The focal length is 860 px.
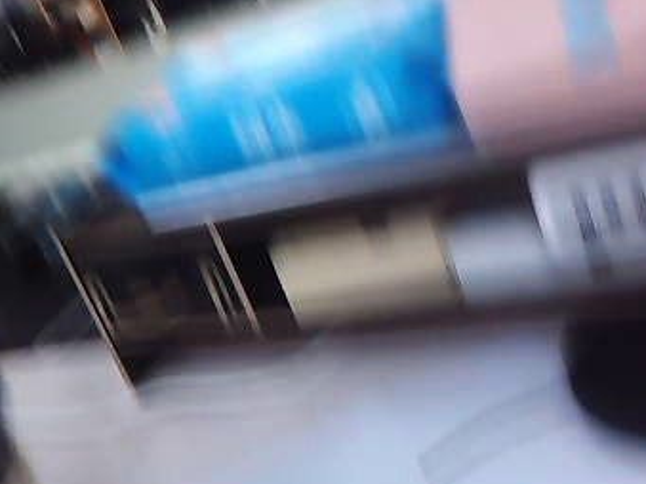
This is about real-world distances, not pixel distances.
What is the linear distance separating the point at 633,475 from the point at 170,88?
296 millimetres

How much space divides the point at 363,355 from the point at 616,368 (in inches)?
5.75

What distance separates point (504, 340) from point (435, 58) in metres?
0.154

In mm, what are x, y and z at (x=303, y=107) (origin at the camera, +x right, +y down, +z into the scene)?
(-9, -64, 414)

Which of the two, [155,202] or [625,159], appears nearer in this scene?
[625,159]

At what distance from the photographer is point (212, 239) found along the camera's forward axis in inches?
17.96

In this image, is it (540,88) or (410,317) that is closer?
(540,88)

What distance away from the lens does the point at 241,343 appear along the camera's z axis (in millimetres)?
547

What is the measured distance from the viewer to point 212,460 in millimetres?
448

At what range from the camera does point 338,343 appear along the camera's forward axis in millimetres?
511

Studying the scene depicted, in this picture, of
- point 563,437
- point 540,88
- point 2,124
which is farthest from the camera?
point 2,124

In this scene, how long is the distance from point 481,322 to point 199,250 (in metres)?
0.156

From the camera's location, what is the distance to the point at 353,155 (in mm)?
421

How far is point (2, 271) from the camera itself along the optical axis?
61.1cm

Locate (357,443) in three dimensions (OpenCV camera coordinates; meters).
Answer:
(0.017, 0.098, 0.424)

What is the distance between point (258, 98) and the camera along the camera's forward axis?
1.382ft

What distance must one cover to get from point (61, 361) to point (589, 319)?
1.209 feet

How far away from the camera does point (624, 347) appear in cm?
40.0

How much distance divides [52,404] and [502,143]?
34.7 centimetres

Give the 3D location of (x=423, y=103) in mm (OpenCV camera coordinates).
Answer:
(45, -62, 402)

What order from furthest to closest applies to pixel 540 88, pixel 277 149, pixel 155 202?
1. pixel 155 202
2. pixel 277 149
3. pixel 540 88

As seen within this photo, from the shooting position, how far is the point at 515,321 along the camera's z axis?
0.471m

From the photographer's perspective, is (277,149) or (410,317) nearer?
(277,149)
